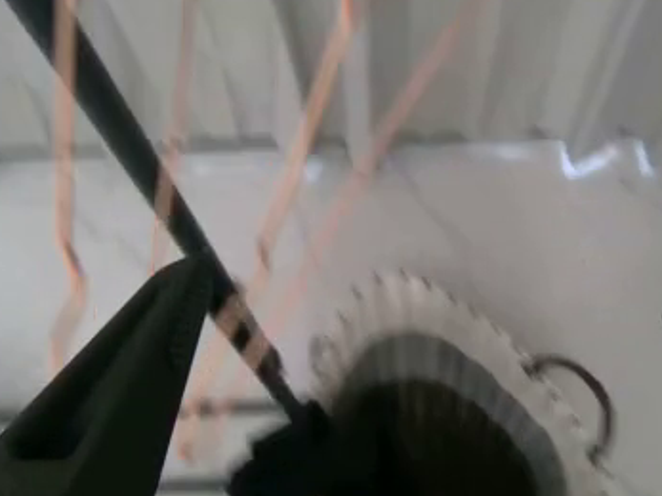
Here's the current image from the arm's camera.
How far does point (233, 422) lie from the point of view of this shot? 1.2 m
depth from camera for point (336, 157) 1.5 m
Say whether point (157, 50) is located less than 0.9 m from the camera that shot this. no
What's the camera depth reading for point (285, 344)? 1.3 m
